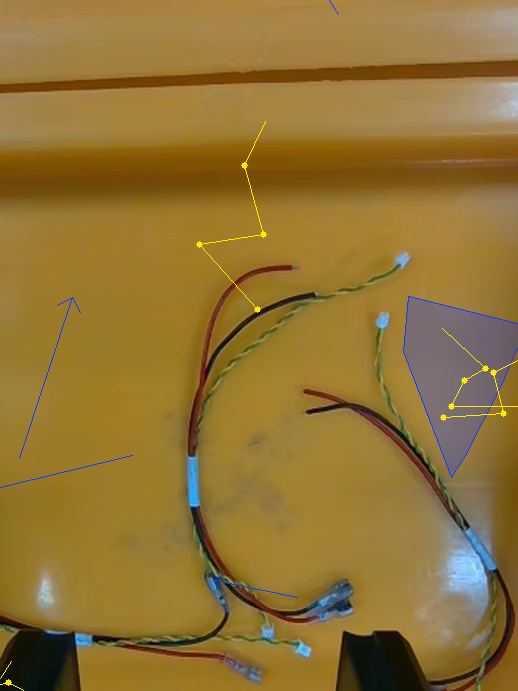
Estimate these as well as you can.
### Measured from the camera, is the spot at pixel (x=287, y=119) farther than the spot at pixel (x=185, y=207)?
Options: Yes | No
No

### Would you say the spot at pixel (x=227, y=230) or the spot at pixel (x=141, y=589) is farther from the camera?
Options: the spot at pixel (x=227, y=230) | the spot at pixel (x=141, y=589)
the spot at pixel (x=141, y=589)

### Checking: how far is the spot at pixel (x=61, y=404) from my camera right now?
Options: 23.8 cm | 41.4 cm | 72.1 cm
23.8 cm

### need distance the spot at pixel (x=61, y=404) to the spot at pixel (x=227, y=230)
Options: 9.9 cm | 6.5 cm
9.9 cm

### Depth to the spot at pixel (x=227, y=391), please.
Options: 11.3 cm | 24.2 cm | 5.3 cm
24.2 cm

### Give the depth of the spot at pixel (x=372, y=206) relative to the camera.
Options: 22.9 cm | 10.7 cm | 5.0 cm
22.9 cm

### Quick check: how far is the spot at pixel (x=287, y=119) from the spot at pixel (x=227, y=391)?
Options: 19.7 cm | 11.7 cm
11.7 cm

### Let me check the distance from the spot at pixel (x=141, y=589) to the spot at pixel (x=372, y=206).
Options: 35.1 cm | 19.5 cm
19.5 cm

